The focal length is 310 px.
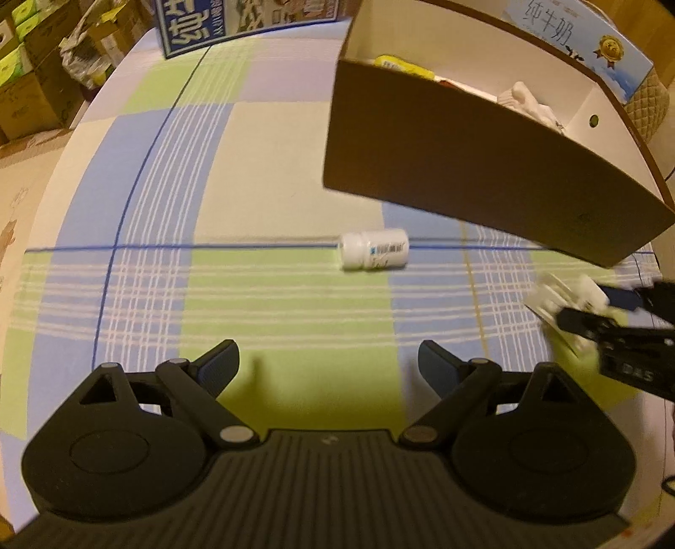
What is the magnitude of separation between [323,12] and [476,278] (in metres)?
0.45

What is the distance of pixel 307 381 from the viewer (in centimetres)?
19.1

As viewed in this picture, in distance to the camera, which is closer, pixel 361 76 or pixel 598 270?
pixel 361 76

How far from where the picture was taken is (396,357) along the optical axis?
0.20 metres

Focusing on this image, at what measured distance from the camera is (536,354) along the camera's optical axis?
8.29 inches

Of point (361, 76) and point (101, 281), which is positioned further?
point (101, 281)

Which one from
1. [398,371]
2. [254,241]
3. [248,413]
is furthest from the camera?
[254,241]

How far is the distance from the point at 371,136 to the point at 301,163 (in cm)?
8.7

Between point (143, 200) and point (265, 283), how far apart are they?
0.14 meters

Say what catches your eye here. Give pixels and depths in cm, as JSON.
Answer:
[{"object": "blue milk carton", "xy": [236, 21], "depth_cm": 32.7}, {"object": "white pill bottle", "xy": [375, 249], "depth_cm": 21.2}, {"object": "brown box", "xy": [464, 178], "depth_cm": 20.7}]

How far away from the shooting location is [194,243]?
0.22 m

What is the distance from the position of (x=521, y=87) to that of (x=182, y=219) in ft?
1.25

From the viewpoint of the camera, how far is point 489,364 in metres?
0.09

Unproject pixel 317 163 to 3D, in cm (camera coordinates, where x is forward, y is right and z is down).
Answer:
(26.4, -1.1, -9.1)

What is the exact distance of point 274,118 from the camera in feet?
0.93

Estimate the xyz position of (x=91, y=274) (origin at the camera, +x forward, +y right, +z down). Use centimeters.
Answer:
(20.1, -19.2, 0.5)

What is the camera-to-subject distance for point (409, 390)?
0.636 feet

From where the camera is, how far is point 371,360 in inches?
7.92
